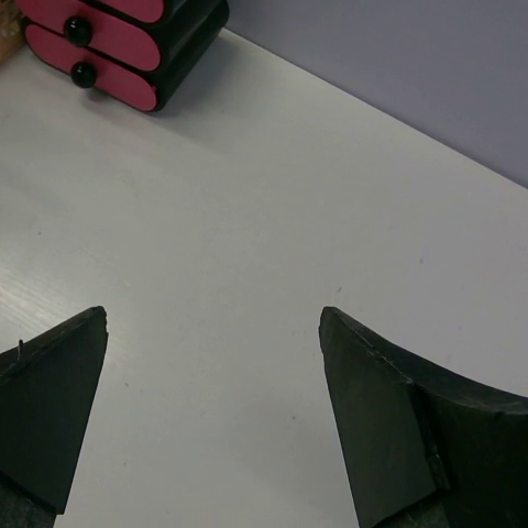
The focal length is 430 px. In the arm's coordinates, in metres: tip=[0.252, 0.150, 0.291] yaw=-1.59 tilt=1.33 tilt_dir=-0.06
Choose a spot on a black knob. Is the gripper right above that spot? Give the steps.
Black knob: at (77, 28)
Where the gripper would land: (174, 411)
Error right in the image ≈ -0.127 m
Error up in the image ≈ 0.363 m
Image right, in the arm's axes = (cos(yaw), sin(yaw)) = (cos(-1.59), sin(-1.59)) = (-0.019, -1.000)
Image up, in the arm's axes = (-sin(yaw), cos(yaw)) = (1.000, -0.019)
Move = error right × image right + error up × image up = -0.127 × (-0.019, -1.000) + 0.363 × (1.000, -0.019) = (0.365, 0.120) m
Target = tip + move = (0.252, 0.150) + (0.365, 0.120) = (0.617, 0.270) m
Length of the move = √(0.365² + 0.120²) = 0.384 m
Lined up (within 0.02 m)? 0.384 ≥ 0.02, so no
